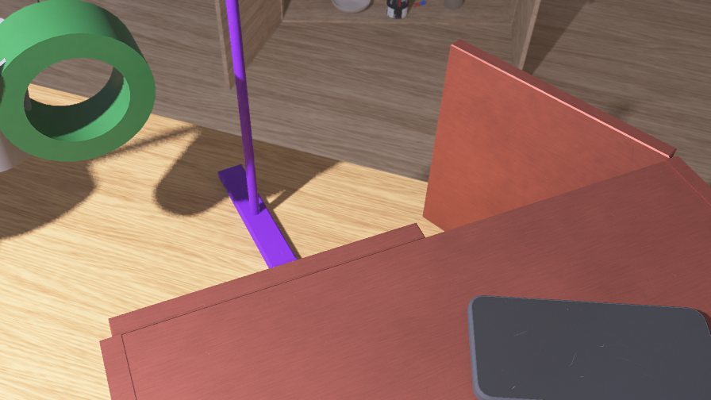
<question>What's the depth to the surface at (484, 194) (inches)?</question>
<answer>roughly 27.5 inches</answer>
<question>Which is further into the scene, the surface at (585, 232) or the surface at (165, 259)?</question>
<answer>the surface at (165, 259)</answer>
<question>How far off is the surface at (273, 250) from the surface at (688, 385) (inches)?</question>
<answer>roughly 17.7 inches</answer>
